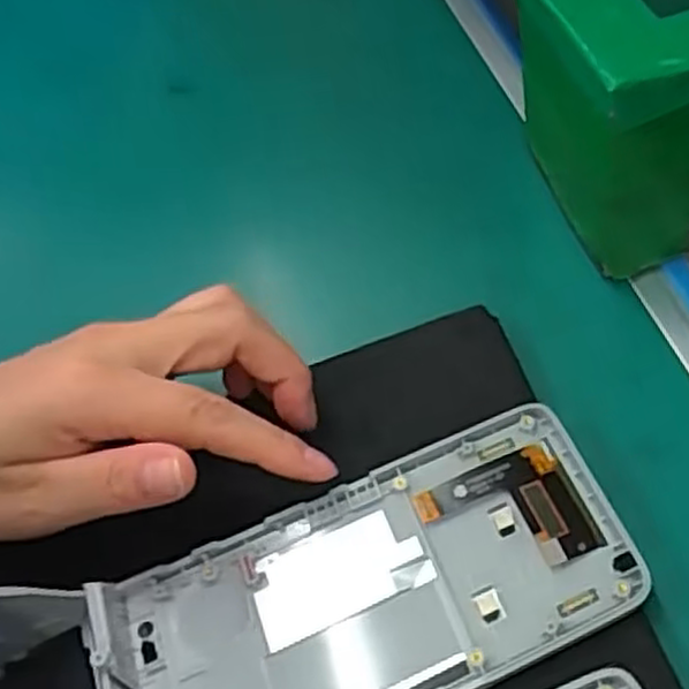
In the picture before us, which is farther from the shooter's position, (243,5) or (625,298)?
(243,5)

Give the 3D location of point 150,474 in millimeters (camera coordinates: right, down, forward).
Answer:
(-58, 39, 273)

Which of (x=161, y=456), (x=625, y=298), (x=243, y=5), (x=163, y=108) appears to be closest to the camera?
(x=161, y=456)

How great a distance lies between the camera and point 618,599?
0.265 m

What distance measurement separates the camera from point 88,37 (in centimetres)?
75.6

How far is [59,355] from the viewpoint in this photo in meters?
0.296

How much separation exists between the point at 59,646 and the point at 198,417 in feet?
0.300

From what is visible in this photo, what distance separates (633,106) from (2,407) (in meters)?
0.229

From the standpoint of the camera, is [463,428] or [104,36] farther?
[104,36]

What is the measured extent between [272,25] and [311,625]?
0.594 metres

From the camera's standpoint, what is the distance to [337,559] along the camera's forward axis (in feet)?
0.968

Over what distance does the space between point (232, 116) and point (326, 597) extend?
669 mm

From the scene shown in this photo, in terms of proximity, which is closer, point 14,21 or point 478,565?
point 478,565

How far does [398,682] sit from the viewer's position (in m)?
0.270

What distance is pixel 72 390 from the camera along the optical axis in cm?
28.2

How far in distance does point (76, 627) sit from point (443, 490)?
131mm

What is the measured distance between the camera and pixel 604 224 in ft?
1.076

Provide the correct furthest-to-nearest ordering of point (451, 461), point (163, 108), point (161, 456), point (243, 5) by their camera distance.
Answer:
point (163, 108)
point (243, 5)
point (451, 461)
point (161, 456)

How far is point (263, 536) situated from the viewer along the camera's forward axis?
0.303m

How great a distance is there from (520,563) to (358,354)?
0.367 ft

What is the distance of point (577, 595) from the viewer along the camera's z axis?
0.884 ft

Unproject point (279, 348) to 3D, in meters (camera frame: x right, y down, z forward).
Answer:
(-0.022, 0.001, 0.302)

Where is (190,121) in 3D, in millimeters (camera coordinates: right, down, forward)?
(-153, -228, 877)
